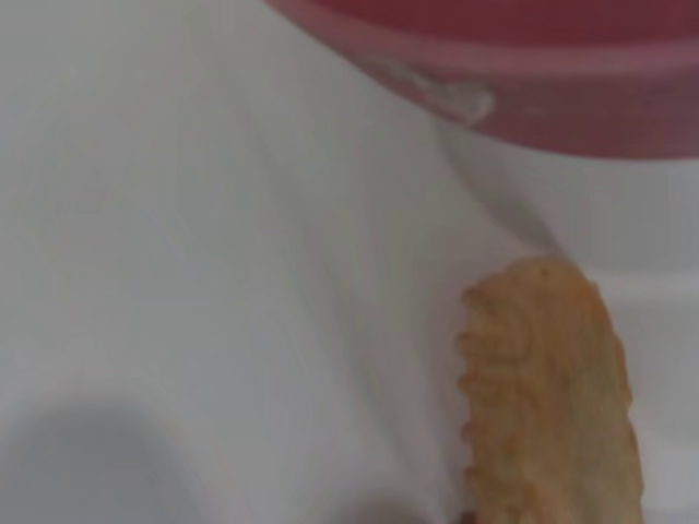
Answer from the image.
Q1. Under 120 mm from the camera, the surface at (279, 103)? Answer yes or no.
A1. no

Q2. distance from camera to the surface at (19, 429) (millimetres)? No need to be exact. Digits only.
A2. 229

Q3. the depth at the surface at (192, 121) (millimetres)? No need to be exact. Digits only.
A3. 247

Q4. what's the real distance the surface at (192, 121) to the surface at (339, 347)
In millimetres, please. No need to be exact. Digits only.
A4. 100

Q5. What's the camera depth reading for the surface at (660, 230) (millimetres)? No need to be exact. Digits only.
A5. 239

